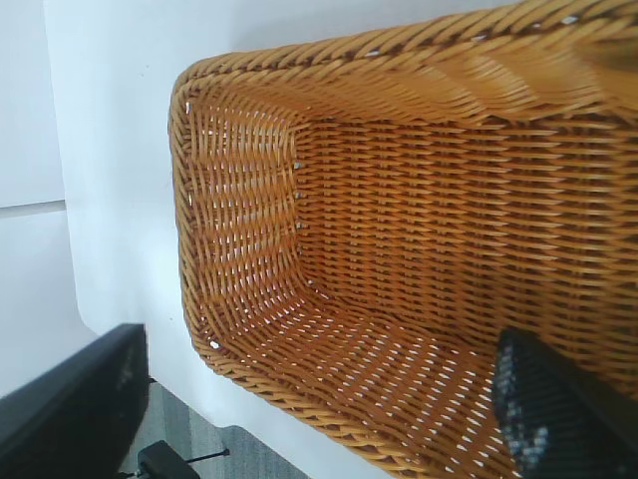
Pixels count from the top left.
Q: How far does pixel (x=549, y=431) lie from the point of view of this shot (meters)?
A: 0.098m.
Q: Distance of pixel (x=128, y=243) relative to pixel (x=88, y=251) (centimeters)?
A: 13.7cm.
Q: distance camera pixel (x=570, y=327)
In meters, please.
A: 0.239m.
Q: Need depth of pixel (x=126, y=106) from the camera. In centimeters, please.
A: 54.1cm.
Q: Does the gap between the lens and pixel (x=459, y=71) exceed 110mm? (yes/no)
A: Yes.
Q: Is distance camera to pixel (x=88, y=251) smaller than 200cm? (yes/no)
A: Yes.
